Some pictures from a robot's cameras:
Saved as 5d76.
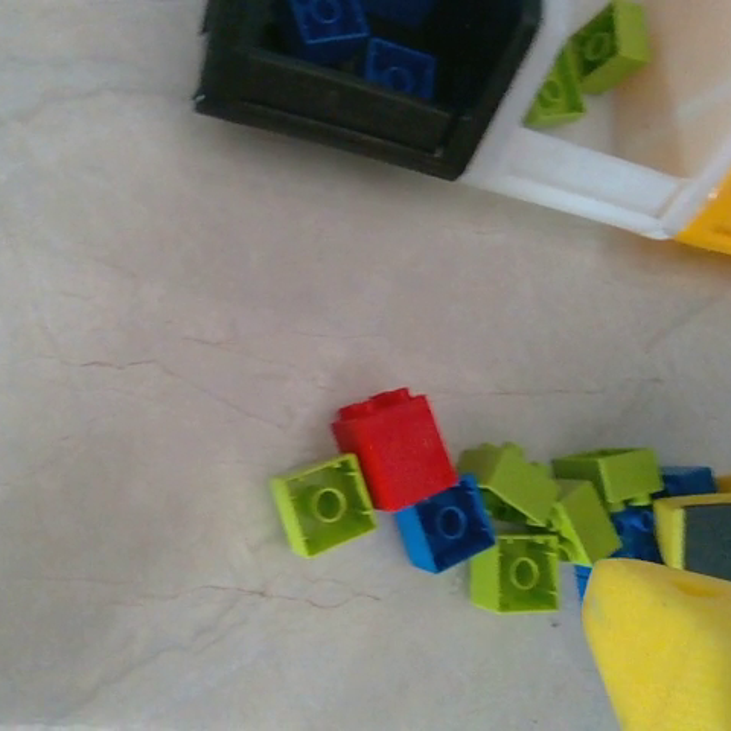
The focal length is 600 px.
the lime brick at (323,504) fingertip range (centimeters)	14.5
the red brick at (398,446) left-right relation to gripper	right
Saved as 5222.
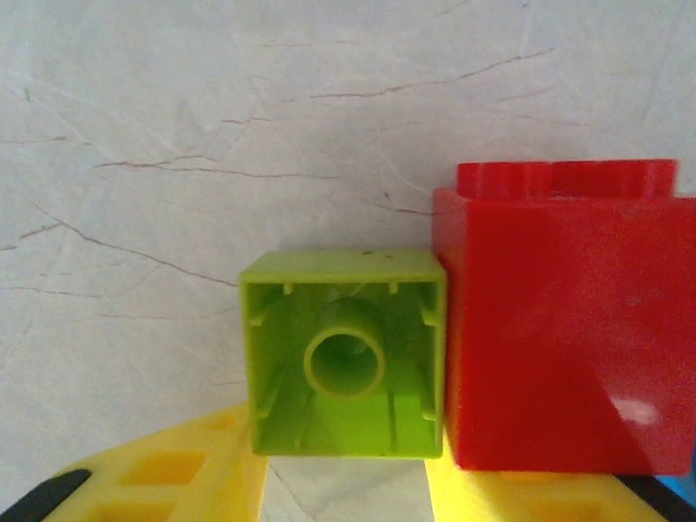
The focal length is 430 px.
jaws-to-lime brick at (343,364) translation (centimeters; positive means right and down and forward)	-0.1, -2.2, -0.7
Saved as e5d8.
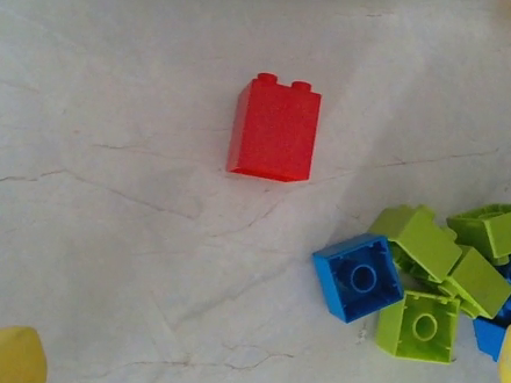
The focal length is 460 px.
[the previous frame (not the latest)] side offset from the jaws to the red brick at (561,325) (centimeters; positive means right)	2.7
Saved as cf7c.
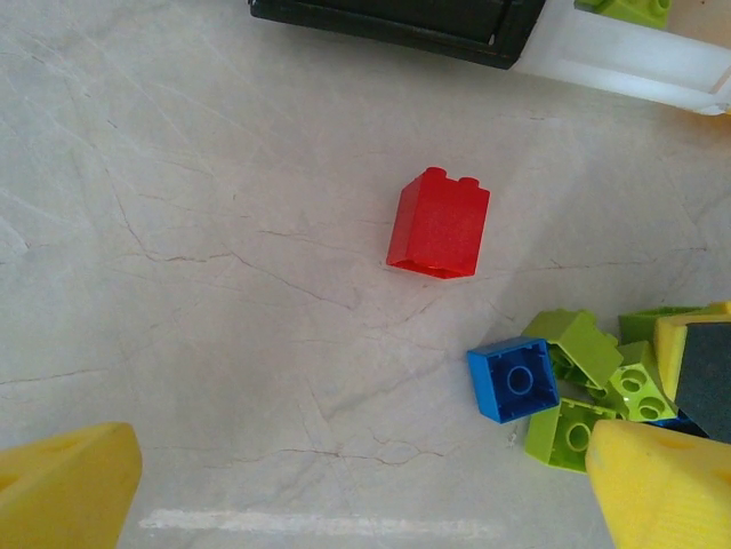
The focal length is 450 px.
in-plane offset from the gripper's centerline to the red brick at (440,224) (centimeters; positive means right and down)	3.4, -0.9
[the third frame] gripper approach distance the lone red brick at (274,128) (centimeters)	11.5
